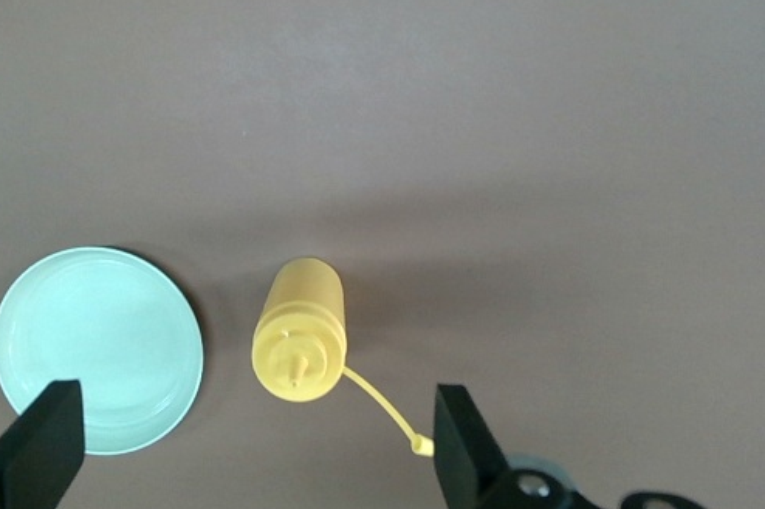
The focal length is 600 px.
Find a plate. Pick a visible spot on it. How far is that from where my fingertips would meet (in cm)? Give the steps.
Where the fingertips would meet: pixel (264, 399), depth ≈ 16.4 cm
Plate: pixel (95, 314), depth ≈ 56.2 cm
Ahead = object depth − fingertip depth = 56.2 − 16.4 = 39.8 cm
Right of the fingertips ≈ -18.5 cm
Down from the fingertips ≈ 6.5 cm
Total distance = √(ahead² + right² + down²) = √(39.8² + (-18.5)² + 6.5²) = 44.4 cm
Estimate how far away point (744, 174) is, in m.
0.522
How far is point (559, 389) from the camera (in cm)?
54.9
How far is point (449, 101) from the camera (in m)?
0.532
